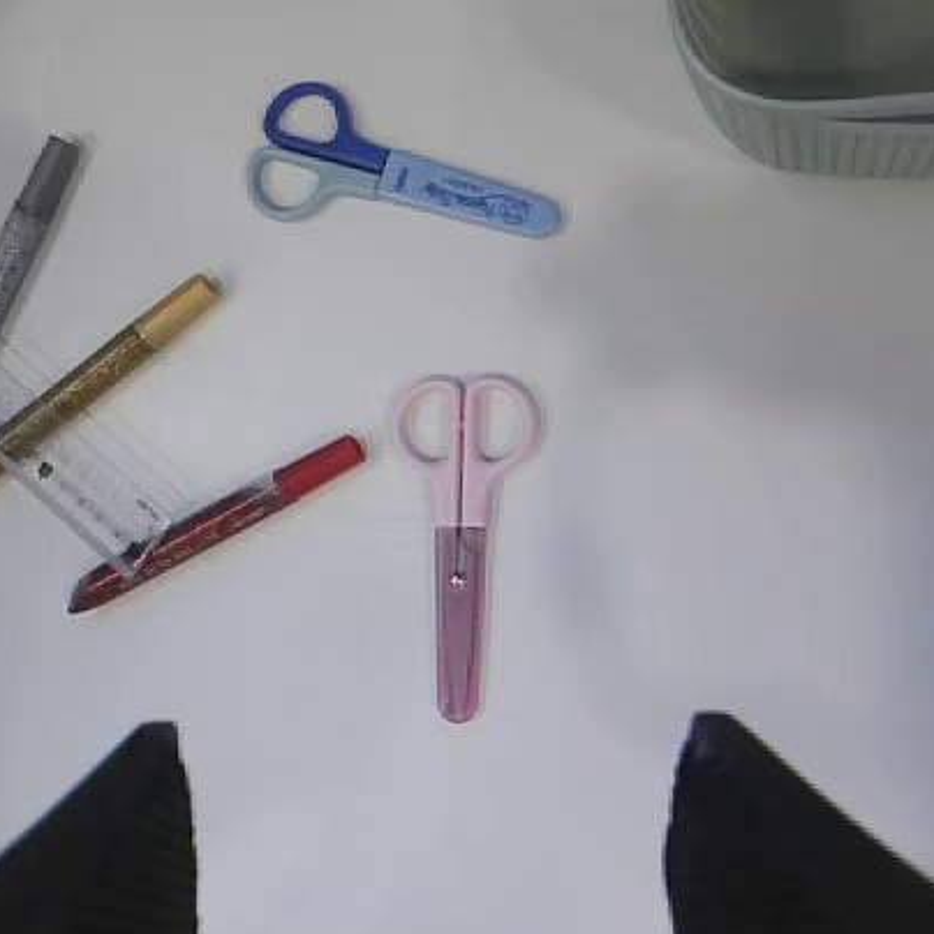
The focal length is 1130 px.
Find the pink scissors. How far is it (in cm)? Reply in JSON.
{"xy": [463, 472], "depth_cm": 40.9}
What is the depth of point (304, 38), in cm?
44.0
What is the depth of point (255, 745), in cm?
42.8
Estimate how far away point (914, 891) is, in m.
0.084
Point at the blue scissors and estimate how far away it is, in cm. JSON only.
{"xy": [354, 167], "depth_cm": 42.7}
